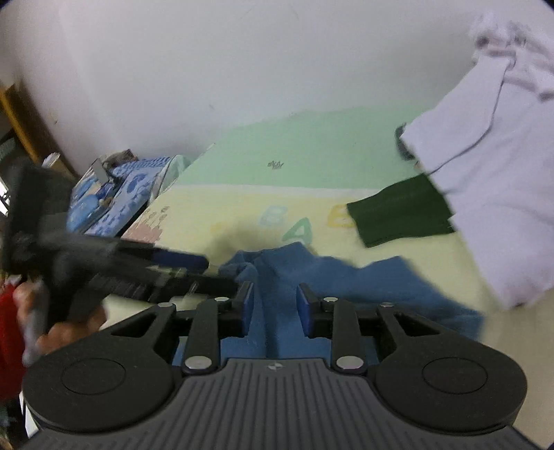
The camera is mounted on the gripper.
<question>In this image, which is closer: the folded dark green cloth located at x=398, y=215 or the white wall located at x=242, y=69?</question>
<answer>folded dark green cloth</answer>
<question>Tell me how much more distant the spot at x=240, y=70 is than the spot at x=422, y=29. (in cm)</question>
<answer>22.8</answer>
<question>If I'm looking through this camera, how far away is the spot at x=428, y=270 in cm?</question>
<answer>19.9</answer>
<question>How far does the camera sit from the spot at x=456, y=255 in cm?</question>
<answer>19.3</answer>
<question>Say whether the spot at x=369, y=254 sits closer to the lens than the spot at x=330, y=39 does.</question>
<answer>yes</answer>
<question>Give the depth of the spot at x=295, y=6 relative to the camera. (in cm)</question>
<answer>33.1</answer>
